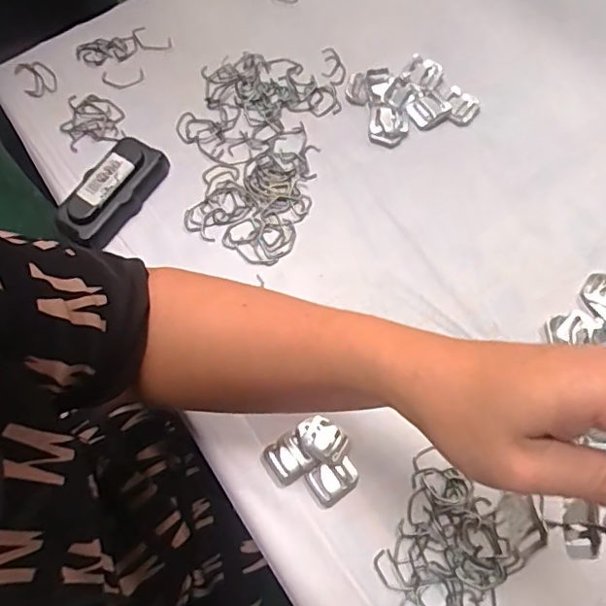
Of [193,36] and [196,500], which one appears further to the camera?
[193,36]

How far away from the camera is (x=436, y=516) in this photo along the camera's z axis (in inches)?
16.07

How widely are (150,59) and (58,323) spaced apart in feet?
1.267

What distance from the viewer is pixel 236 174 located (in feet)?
1.667

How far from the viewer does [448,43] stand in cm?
55.0

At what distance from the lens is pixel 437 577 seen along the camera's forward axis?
395 millimetres

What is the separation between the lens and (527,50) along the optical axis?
1.813 ft

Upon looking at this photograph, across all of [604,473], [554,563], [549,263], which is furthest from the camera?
[549,263]

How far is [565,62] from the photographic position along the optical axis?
55.0cm

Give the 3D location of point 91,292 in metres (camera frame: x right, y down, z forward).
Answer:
(-0.106, -0.005, 0.285)

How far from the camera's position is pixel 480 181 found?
0.502m

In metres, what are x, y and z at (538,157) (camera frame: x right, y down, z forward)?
(0.211, -0.130, 0.507)

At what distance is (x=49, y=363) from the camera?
264 mm

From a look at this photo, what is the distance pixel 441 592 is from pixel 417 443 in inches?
3.98

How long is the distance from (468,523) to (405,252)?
216 mm

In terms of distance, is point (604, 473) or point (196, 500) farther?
point (196, 500)

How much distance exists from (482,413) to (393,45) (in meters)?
0.442

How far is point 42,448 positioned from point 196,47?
0.430m

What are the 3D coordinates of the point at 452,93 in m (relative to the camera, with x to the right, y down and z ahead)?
(0.141, -0.197, 0.534)

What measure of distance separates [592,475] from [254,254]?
327 mm

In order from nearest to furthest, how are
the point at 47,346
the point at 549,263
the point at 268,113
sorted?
the point at 47,346, the point at 549,263, the point at 268,113

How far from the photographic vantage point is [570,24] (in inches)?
22.51

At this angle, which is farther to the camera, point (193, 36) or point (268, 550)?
point (193, 36)
